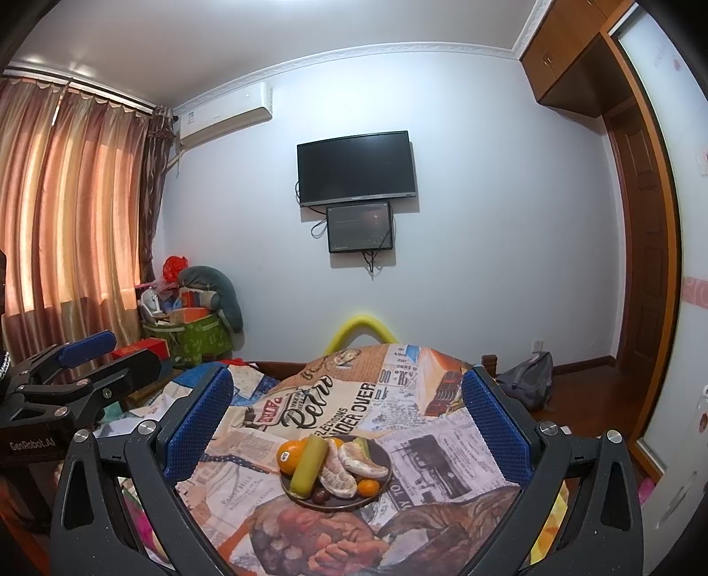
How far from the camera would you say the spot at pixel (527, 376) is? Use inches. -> 50.2
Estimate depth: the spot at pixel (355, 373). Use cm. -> 82.3
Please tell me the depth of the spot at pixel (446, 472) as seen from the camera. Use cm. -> 37.9
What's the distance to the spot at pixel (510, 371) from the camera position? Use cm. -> 141.8
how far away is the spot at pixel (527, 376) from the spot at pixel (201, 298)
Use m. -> 2.147
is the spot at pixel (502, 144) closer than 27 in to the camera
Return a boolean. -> false
